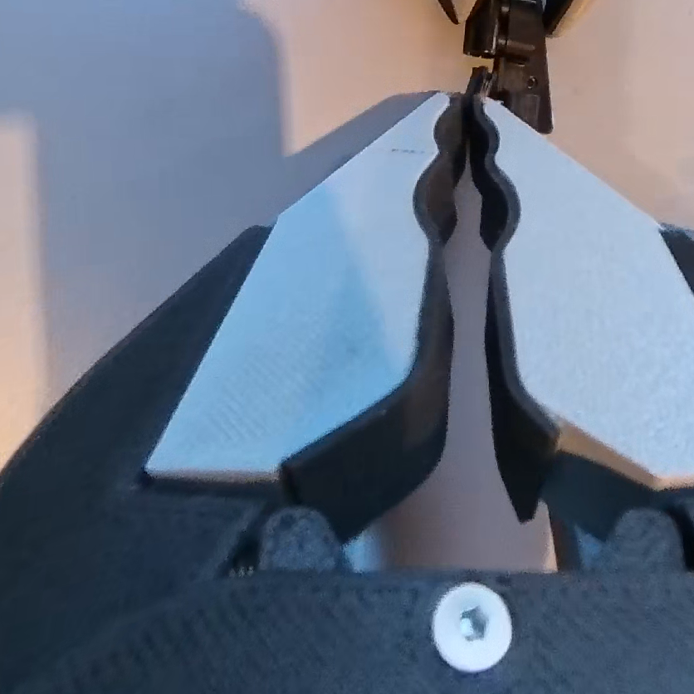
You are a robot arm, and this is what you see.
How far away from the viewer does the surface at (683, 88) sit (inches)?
roughly 6.0 inches
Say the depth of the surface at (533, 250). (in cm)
roughly 8.8 centimeters
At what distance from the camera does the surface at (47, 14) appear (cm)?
roughly 13.6 centimeters
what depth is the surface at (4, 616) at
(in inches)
roughly 2.7 inches
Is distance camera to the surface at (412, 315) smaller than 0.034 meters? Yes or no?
no
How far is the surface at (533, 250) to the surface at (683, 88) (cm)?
roughly 10.6 centimeters
